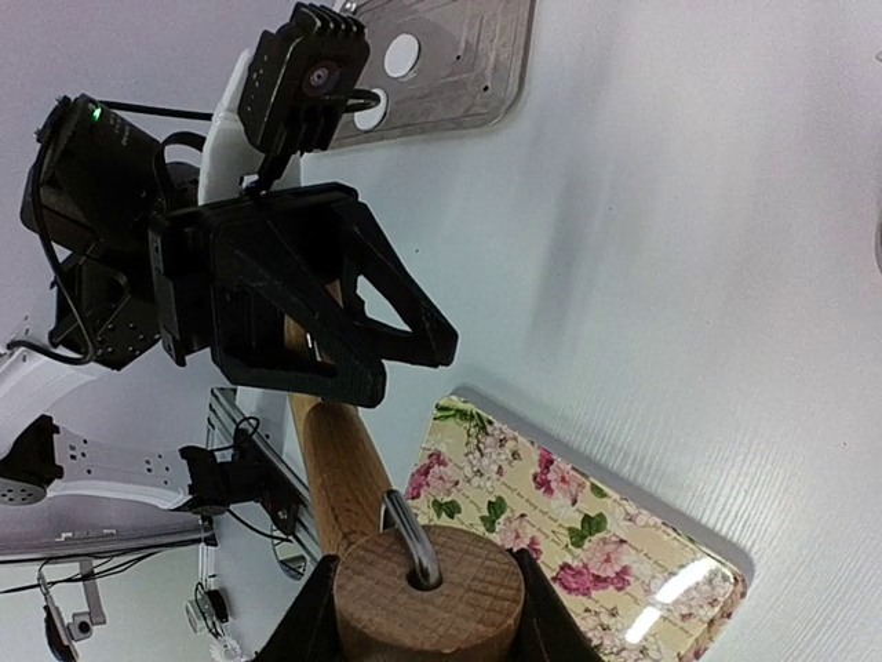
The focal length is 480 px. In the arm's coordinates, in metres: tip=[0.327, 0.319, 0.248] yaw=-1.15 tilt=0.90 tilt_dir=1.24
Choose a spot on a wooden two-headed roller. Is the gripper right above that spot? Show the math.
Wooden two-headed roller: pixel (466, 619)
Spot straight below the gripper: (441, 570)
Gap right in the image ≈ 0.025 m
Gap up in the image ≈ 0.005 m (as if seen from straight overhead; perspective puts the point's pixel below the landing spot)
Image right, in the arm's axes = (cos(yaw), sin(yaw)) = (cos(-1.15), sin(-1.15)) = (0.408, -0.913)
Image up, in the arm's axes = (-sin(yaw), cos(yaw)) = (0.913, 0.408)
Move = gap right · image right + gap up · image up = 0.025 · (0.408, -0.913) + 0.005 · (0.913, 0.408) = (0.015, -0.021) m
New position = tip + move = (0.327, 0.319) + (0.015, -0.021) = (0.342, 0.298) m
Length of the move = √(0.015² + (-0.021)²) = 0.026 m
Lined up (within 0.02 m)? 0.026 ≥ 0.02, so no
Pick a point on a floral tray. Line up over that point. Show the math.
Floral tray: pixel (651, 596)
Spot straight below the gripper: (441, 570)
Gap right in the image ≈ -0.023 m (as if seen from straight overhead; perspective puts the point's pixel right of the landing spot)
Gap up in the image ≈ -0.121 m
Image right, in the arm's axes = (cos(yaw), sin(yaw)) = (cos(-1.15), sin(-1.15)) = (0.408, -0.913)
Image up, in the arm's axes = (-sin(yaw), cos(yaw)) = (0.913, 0.408)
Move = gap right · image right + gap up · image up = -0.023 · (0.408, -0.913) + (-0.121) · (0.913, 0.408) = (-0.120, -0.028) m
New position = tip + move = (0.327, 0.319) + (-0.120, -0.028) = (0.207, 0.291) m
Length of the move = √((-0.120)² + (-0.028)²) = 0.123 m
Lined up to begin with (within 0.02 m)? 0.123 ≥ 0.02, so no
